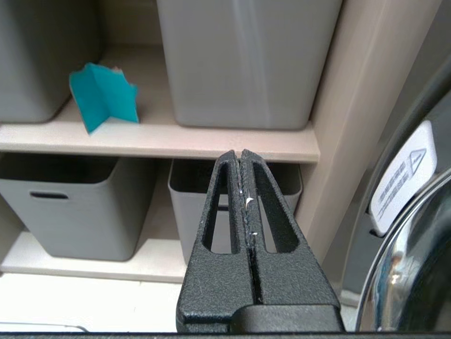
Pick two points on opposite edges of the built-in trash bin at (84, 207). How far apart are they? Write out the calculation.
Real span ≈ 32.2 cm
Endpoints: (9, 204), (147, 210)
Apparent span = √((147 - 9)² + (210 - 204)²) = 138 px
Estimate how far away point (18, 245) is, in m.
0.818
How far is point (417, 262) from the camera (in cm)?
23.0
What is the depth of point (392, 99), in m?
0.351
